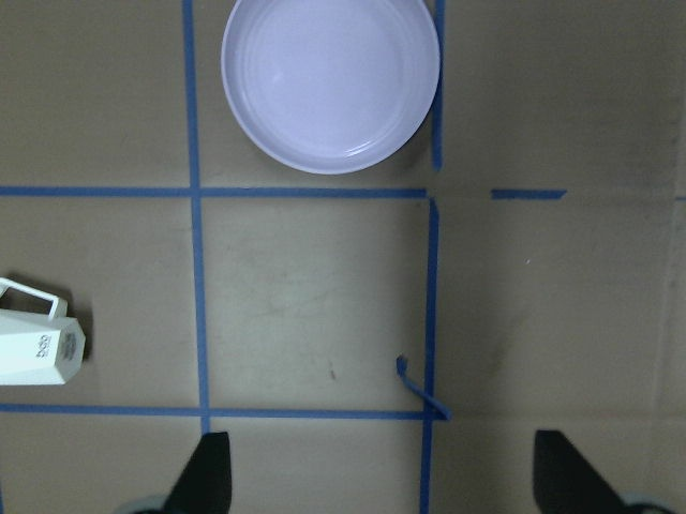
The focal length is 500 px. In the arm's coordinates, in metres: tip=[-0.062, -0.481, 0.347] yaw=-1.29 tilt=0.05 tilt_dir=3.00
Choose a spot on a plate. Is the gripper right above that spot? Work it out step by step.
Plate: pixel (329, 79)
Going straight down, the gripper lands at: (365, 262)
Error right in the picture ≈ -0.035 m
Error up in the picture ≈ 0.180 m
Picture right, in the arm's axes = (cos(yaw), sin(yaw)) = (cos(-1.29), sin(-1.29)) = (0.277, -0.961)
Picture up, in the arm's axes = (-sin(yaw), cos(yaw)) = (0.961, 0.277)
Move = error right × picture right + error up × picture up = -0.035 × (0.277, -0.961) + 0.180 × (0.961, 0.277) = (0.163, 0.083) m
Goal = tip + move = (-0.062, -0.481) + (0.163, 0.083) = (0.101, -0.398) m
Distance to move = √(0.163² + 0.083²) = 0.183 m
Lined up (within 0.02 m)? 0.183 ≥ 0.02, so no
